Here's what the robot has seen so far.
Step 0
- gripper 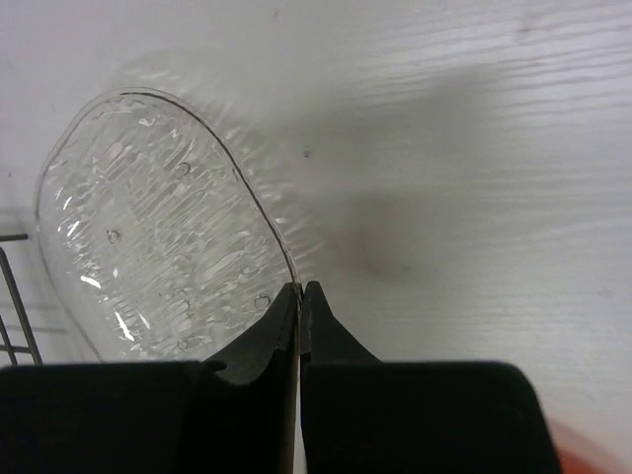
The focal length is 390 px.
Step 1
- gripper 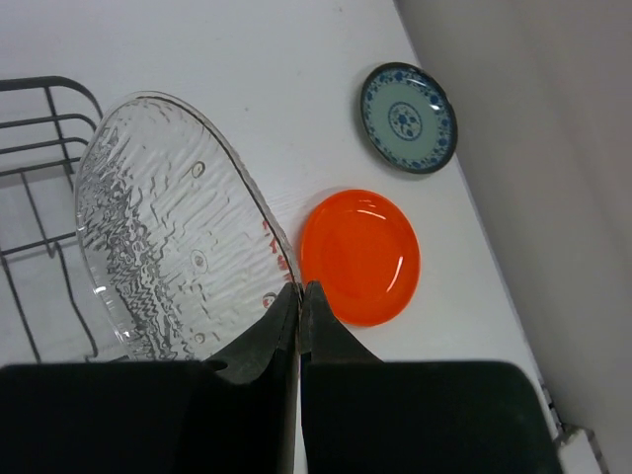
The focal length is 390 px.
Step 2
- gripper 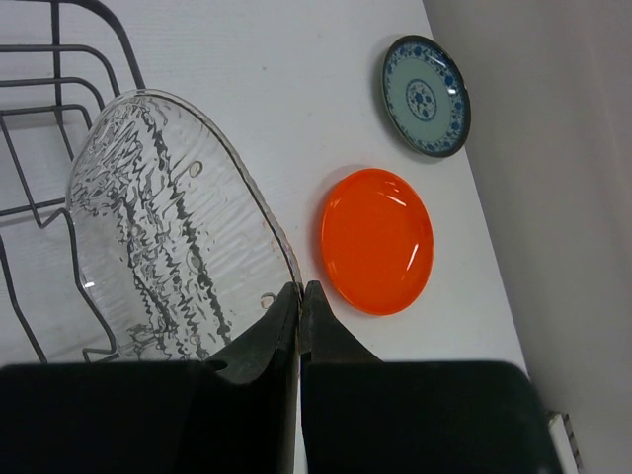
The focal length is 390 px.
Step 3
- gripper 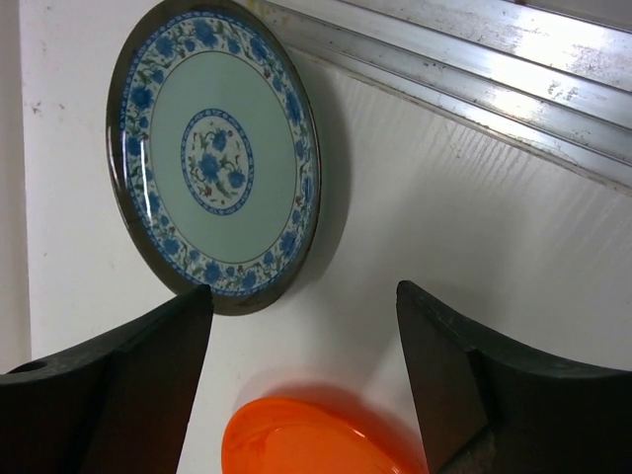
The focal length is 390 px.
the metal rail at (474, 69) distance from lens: 13.3 cm
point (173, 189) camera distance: 22.5 cm
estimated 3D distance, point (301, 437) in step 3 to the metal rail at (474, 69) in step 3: 19.0 cm
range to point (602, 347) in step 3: 12.7 cm
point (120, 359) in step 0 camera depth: 22.2 cm
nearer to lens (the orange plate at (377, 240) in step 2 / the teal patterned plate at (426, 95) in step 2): the orange plate
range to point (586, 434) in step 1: 54.8 cm
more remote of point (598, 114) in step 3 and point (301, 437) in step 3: point (301, 437) in step 3
